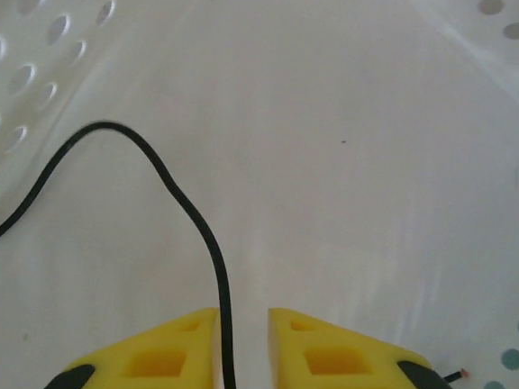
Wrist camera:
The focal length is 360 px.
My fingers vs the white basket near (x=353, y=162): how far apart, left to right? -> right 4.4 centimeters
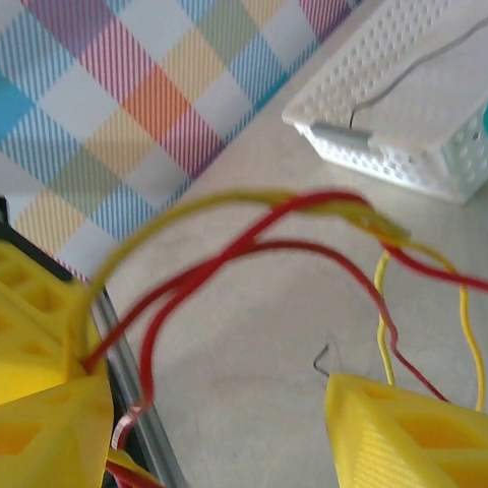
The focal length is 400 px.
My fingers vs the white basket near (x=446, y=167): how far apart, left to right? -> right 17.8 centimeters
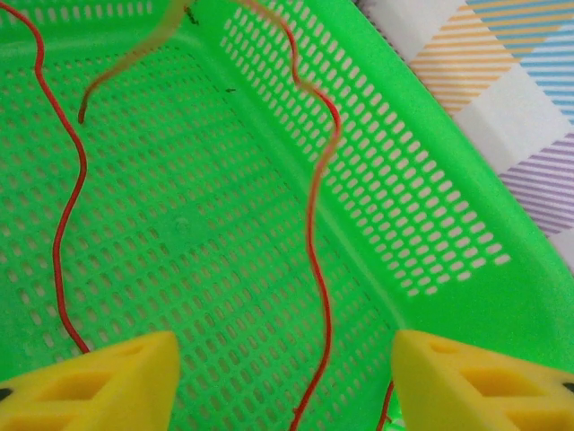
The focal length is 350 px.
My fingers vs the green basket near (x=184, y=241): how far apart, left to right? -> left 5.7 centimeters
